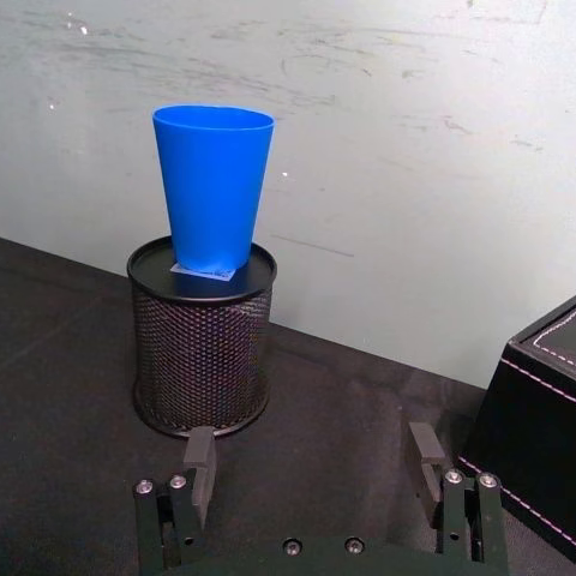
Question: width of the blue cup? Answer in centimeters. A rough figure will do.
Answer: Around 5 cm

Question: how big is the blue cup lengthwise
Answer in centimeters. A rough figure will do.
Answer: Around 9 cm

